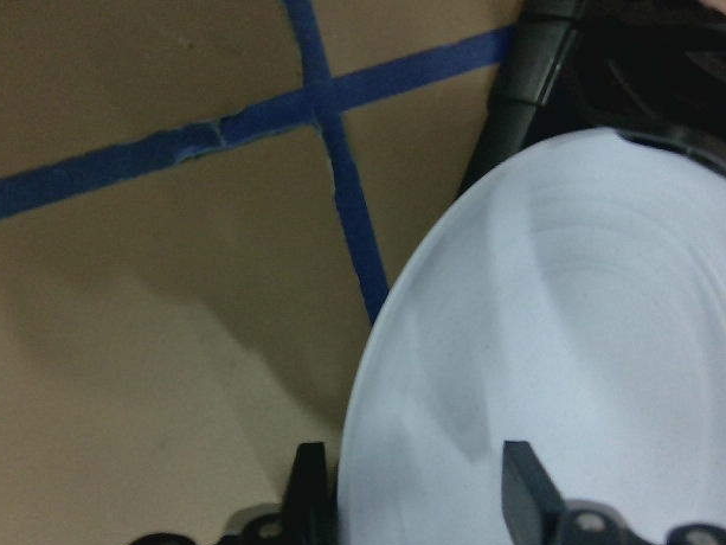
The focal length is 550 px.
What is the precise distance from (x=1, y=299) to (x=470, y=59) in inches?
5.99

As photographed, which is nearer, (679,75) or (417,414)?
(679,75)

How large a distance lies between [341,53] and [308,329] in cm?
8.6

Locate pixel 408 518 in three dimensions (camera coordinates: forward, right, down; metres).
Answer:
(0.171, 0.014, 0.077)

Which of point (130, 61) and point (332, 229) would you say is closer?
point (130, 61)

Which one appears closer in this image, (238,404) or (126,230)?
(126,230)

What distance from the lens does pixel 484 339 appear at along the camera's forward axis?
7.15 inches

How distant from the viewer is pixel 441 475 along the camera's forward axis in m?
0.181

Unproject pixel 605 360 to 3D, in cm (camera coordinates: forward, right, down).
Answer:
(20.7, 9.2, 3.4)

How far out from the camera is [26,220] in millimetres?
146

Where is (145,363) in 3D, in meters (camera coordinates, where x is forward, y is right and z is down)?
(0.169, -0.067, 0.028)

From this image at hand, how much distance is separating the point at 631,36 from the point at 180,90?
0.121 metres

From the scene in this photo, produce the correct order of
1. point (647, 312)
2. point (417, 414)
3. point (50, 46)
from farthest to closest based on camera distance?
1. point (647, 312)
2. point (417, 414)
3. point (50, 46)

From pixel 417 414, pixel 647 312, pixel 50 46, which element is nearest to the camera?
pixel 50 46

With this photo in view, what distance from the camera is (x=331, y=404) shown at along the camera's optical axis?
195 mm

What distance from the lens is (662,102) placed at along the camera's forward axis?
145mm

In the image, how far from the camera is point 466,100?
174 mm

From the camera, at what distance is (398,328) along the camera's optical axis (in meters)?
0.158

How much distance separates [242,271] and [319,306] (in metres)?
0.028

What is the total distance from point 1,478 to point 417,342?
0.132m

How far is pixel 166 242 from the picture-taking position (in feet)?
0.523

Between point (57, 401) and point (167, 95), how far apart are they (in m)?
0.095

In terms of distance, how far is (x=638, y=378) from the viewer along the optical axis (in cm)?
21.3
